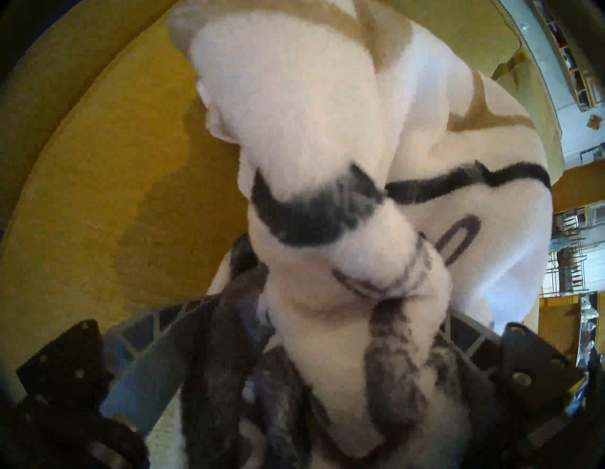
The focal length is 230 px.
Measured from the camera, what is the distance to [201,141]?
0.156m

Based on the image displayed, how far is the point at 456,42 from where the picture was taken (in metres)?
0.395

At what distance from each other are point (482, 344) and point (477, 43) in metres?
0.665

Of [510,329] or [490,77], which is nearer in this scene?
[510,329]

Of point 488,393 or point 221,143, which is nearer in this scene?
point 488,393

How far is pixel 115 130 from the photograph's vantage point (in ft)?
0.452

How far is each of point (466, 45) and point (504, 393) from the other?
2.176 feet

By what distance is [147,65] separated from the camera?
0.151m

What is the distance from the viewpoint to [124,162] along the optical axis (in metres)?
0.137

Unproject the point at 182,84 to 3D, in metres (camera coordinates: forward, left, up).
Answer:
(0.155, 0.091, 0.114)

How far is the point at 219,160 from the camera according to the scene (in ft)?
0.521

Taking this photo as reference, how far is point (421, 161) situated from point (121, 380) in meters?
0.126

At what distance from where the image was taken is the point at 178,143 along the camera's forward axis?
0.150 metres

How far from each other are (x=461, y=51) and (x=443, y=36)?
0.194 feet

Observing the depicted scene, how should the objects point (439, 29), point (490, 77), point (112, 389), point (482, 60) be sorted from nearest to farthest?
point (112, 389), point (439, 29), point (482, 60), point (490, 77)

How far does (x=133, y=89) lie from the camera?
14.5cm

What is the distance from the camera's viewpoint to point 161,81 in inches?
5.98

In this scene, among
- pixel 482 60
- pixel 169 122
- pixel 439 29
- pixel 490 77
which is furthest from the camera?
pixel 490 77

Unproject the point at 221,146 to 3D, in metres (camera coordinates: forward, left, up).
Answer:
(0.161, 0.058, 0.065)

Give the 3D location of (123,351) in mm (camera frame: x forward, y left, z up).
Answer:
(60, 55, -35)

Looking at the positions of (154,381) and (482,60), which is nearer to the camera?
(154,381)
